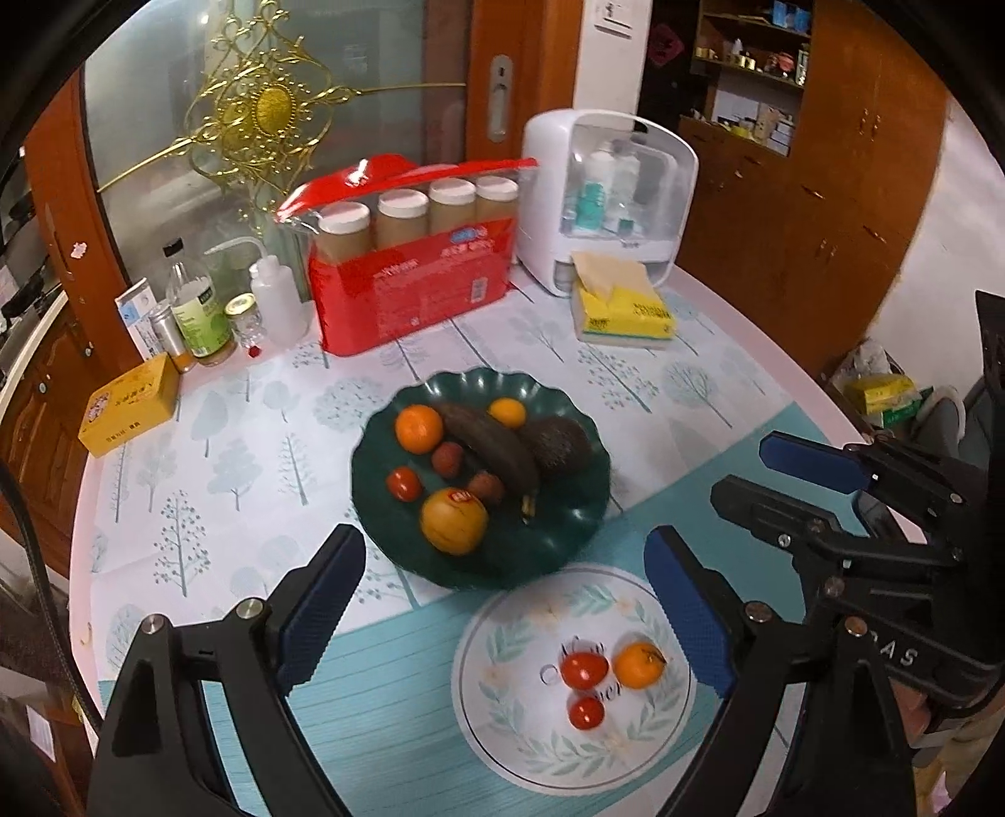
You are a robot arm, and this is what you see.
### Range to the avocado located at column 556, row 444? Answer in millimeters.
About 333 millimeters.

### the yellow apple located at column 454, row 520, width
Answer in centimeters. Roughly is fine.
About 5 centimeters.

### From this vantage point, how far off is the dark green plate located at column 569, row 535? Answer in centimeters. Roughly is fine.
About 32 centimeters.

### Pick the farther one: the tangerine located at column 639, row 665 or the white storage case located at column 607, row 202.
The white storage case.

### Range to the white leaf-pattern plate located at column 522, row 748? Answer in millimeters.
About 215 millimeters.

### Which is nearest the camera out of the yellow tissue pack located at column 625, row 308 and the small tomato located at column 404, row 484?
The small tomato.

